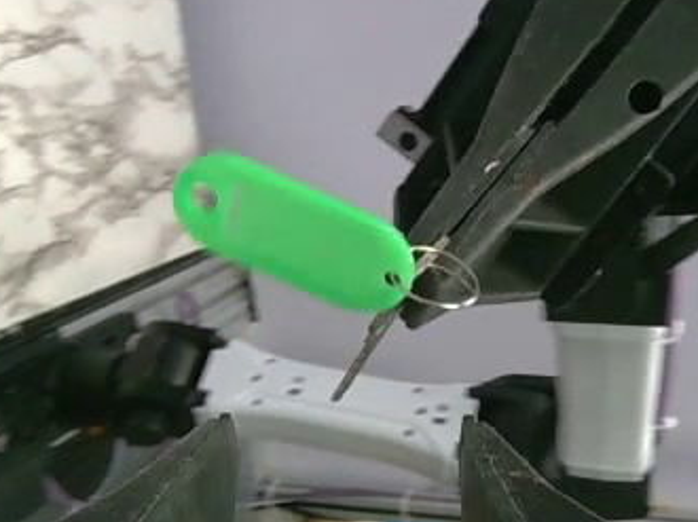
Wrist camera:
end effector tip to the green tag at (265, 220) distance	1.7 in
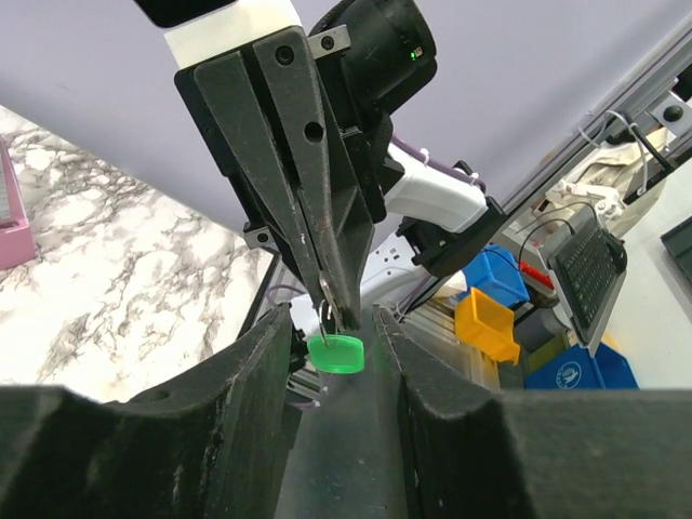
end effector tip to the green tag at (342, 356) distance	0.7 in
